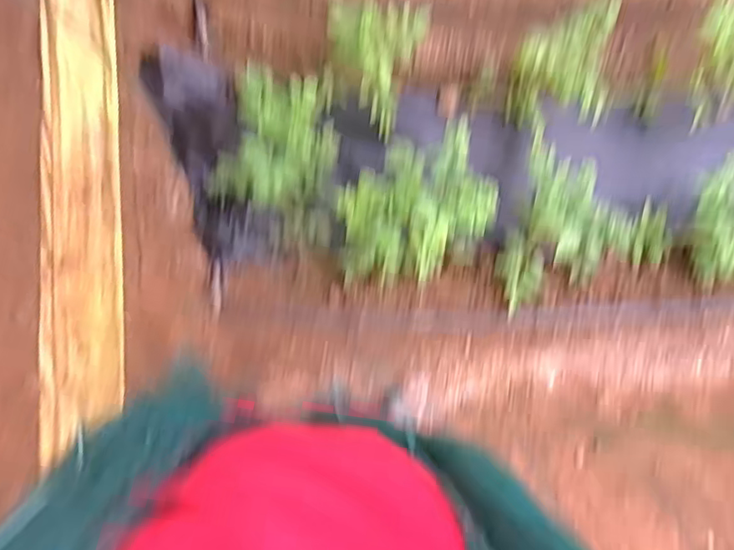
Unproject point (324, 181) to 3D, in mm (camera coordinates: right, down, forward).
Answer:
(-95, -209, 1335)

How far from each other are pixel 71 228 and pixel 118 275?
0.141 m

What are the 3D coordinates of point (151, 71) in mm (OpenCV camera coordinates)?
(-475, -448, 1325)

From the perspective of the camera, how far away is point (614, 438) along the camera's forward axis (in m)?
1.377

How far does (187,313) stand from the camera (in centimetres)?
123.0

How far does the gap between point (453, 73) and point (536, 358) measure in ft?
2.296

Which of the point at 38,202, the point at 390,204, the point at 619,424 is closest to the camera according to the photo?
the point at 390,204

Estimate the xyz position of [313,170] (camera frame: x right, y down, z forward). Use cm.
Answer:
(-11.8, -22.9, 131.5)

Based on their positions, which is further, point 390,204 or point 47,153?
point 47,153

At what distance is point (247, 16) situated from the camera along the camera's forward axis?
1.387 meters

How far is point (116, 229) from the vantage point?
1243 mm

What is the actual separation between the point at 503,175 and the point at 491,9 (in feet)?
1.284

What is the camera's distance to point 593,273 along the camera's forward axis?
135.2 centimetres

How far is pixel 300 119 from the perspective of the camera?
1.198 metres

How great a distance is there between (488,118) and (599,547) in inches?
41.74

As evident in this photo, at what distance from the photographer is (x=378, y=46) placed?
1205 millimetres

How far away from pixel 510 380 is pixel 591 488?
1.110ft

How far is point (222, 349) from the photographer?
4.049 ft

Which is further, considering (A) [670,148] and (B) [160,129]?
(A) [670,148]

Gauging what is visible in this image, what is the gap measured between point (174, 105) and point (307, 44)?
1.119 ft

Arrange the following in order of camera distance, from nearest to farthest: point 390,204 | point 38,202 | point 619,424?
point 390,204 → point 38,202 → point 619,424

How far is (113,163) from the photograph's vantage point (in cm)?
127.6
